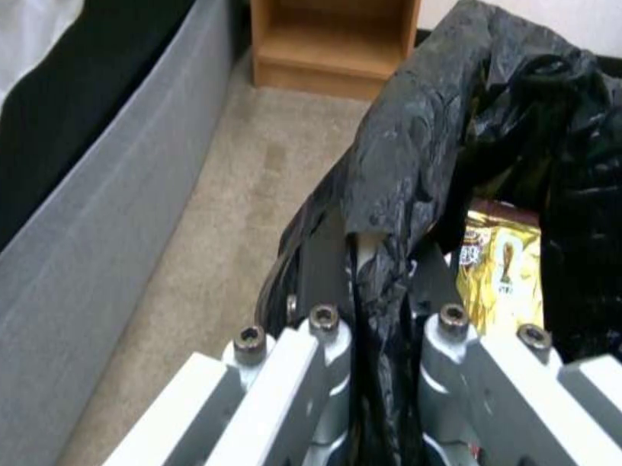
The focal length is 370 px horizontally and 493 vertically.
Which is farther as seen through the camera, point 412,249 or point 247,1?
point 247,1

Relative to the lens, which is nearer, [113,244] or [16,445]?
[16,445]

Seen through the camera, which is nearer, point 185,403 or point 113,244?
point 185,403

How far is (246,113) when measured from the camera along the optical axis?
2.958 ft

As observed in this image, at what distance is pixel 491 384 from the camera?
0.251 ft

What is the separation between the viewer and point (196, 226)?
2.222ft

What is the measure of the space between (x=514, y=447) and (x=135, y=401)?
51.8 centimetres

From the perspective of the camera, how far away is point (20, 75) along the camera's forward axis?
11.85 inches

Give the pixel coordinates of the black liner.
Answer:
[438,112]

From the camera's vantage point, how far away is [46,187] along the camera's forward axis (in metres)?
0.425

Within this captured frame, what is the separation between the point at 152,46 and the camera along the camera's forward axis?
0.612m

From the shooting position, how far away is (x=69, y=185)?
0.443m

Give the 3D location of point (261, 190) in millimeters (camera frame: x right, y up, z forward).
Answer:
(-96, 63, 744)

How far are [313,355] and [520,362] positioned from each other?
0.141 ft

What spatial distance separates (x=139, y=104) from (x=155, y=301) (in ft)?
0.722

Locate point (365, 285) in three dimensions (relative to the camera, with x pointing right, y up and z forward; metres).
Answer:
(0.015, -0.011, 0.101)

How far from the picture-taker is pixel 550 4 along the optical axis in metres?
1.063

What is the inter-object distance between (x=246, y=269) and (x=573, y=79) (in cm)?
53.3
